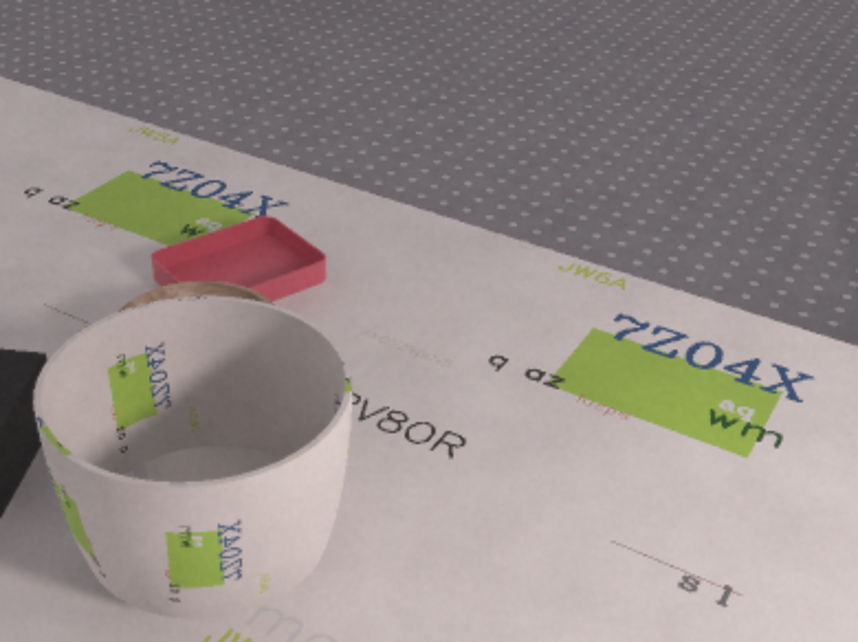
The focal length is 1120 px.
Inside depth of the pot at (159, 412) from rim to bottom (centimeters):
8.8
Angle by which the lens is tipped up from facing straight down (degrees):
56
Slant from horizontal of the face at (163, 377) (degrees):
84
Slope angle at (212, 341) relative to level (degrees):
87
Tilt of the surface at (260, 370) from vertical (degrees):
5
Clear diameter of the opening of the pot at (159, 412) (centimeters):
13.6
